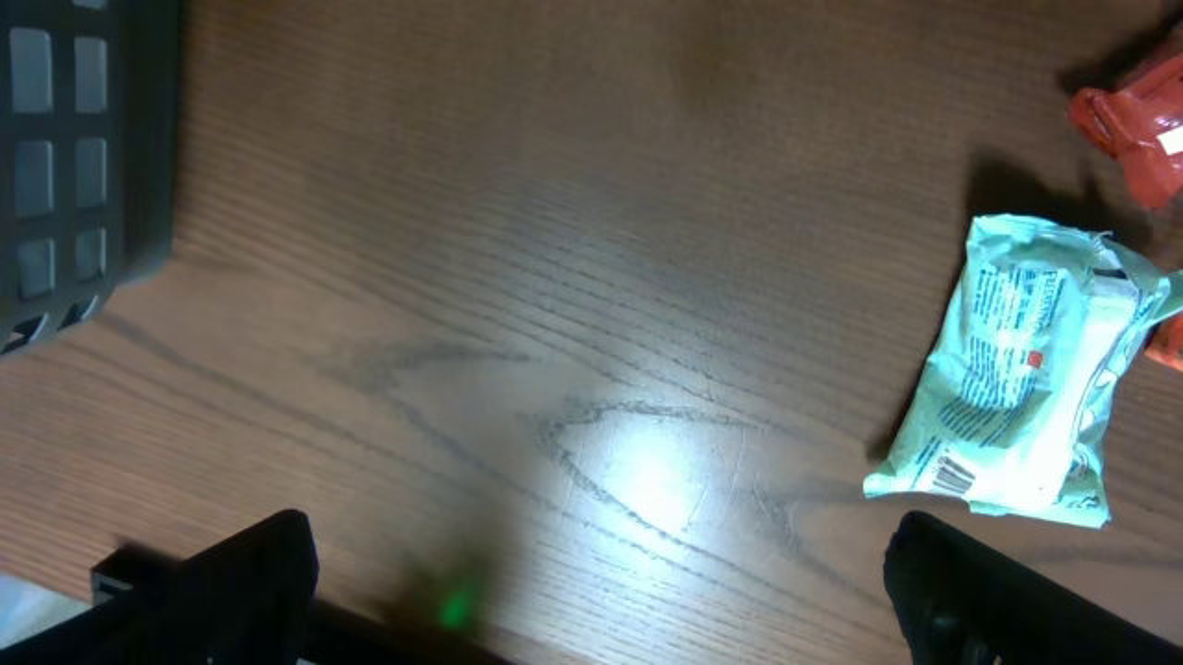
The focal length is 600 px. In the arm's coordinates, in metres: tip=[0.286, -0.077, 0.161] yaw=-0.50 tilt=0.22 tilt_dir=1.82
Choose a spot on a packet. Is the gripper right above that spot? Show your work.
Packet: at (1061, 298)
Going straight down, the gripper lands at: (655, 296)
Error right in the image ≈ 0.135 m
Error up in the image ≈ 0.017 m
Image right, in the arm's axes = (cos(yaw), sin(yaw)) = (cos(-0.50), sin(-0.50)) = (0.878, -0.479)
Image up, in the arm's axes = (-sin(yaw), cos(yaw)) = (0.479, 0.878)
Move = error right · image right + error up · image up = 0.135 · (0.878, -0.479) + 0.017 · (0.479, 0.878) = (0.127, -0.050) m
Goal = tip + move = (0.286, -0.077) + (0.127, -0.050) = (0.413, -0.127) m
Distance to move = √(0.127² + (-0.050)²) = 0.136 m
Lined up (within 0.02 m)? 0.136 ≥ 0.02, so no
